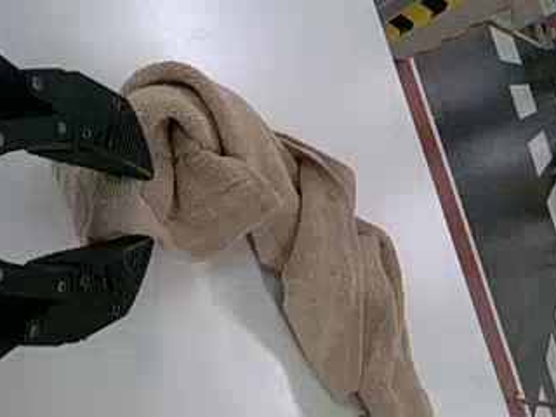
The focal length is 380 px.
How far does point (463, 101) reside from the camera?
3.750 m

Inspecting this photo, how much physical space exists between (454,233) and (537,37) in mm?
9706

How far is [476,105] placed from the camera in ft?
13.493

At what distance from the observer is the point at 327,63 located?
1.534ft

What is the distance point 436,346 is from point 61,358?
1.468 feet

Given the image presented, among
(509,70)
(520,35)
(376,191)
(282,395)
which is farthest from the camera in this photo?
(520,35)

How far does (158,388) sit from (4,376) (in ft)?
0.288

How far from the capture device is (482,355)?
1.926ft

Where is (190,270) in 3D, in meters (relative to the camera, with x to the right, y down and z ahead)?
(-0.066, 0.046, 0.283)

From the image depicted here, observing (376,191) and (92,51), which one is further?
(376,191)

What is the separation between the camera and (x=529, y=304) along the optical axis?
3806 mm

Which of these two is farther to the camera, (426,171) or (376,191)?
(426,171)

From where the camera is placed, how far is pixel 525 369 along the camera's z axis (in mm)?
3265

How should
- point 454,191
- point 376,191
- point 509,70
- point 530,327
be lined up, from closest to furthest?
1. point 376,191
2. point 454,191
3. point 530,327
4. point 509,70

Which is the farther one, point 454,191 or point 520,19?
point 520,19

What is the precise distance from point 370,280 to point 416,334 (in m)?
0.183

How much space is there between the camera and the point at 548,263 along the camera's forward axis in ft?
15.999

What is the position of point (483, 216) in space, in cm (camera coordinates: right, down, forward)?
(188.0, 7.1, 340.3)

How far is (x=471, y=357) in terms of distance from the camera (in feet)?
1.840

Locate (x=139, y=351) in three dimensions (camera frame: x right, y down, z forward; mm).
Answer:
(-90, 93, 244)

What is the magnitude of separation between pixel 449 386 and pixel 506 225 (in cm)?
399.3

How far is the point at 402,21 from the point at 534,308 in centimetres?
343.8

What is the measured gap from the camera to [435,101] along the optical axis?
10.370ft
